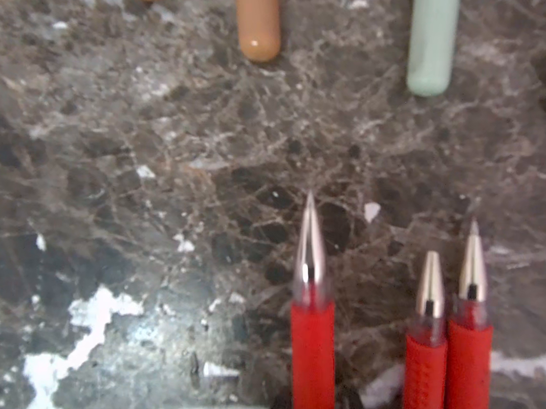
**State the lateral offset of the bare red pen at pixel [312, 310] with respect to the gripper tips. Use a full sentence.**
The lateral shift required before the jaws line up with the bare red pen at pixel [312, 310] is 5 millimeters left.

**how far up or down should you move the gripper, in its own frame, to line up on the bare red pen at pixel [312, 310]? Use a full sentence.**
The vertical component of the bare red pen at pixel [312, 310]'s offset from the gripper axis, in the wrist image, is 27 millimeters up.

